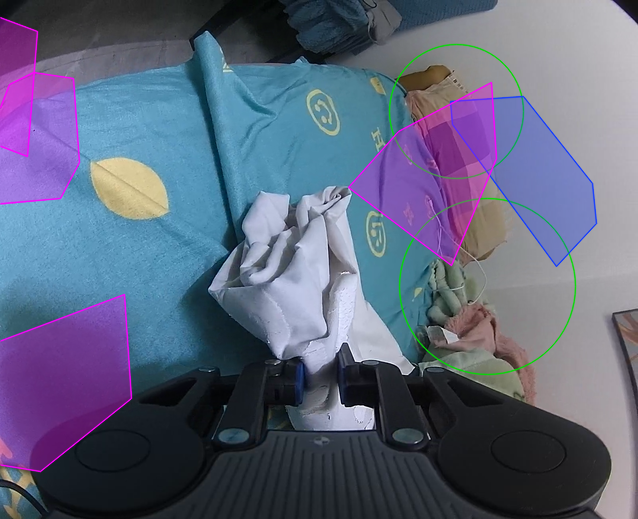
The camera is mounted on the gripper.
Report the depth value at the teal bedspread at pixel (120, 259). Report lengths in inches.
5.7in
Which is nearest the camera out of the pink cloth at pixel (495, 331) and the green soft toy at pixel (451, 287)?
the pink cloth
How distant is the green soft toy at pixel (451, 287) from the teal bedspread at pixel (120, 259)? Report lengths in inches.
31.7in
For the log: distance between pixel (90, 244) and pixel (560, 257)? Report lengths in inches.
63.5in
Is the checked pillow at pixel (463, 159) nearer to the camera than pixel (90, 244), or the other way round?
pixel (90, 244)
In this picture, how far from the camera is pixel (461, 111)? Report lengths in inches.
32.8in
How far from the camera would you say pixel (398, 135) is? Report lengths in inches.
24.2in
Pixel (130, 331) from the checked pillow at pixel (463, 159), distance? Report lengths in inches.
40.6in
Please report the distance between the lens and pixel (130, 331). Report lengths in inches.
5.8in
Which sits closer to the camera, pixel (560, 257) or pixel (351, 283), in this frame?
pixel (351, 283)
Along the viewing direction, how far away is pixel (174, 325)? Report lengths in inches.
6.8in
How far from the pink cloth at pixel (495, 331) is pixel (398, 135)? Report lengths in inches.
21.0in
